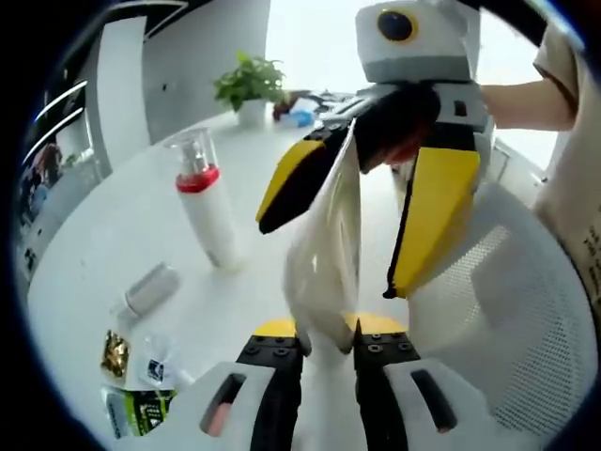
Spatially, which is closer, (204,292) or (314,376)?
(314,376)

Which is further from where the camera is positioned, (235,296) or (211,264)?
(211,264)

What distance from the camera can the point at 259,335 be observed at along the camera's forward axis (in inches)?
3.36

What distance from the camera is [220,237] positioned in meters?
0.186

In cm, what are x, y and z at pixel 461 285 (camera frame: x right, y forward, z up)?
(18.9, 21.0, -7.2)

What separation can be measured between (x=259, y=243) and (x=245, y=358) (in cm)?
21.0

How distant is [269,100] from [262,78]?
119mm

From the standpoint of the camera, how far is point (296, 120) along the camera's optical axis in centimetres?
73.2

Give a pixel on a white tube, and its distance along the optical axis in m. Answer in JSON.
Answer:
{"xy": [208, 221], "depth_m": 0.167}

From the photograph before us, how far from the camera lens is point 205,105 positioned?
6.139ft

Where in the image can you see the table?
(113, 235)

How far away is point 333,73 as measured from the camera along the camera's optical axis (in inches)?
63.65

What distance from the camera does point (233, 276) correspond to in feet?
0.737

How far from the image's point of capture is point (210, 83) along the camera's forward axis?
1663 millimetres

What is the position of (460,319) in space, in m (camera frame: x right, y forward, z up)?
(0.174, 0.183, -0.110)

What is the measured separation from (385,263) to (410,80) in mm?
217

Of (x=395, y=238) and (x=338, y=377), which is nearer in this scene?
(x=338, y=377)

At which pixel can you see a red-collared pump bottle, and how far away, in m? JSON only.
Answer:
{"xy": [205, 199], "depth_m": 0.153}

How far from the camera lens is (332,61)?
1515 millimetres

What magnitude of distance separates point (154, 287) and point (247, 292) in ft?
0.410
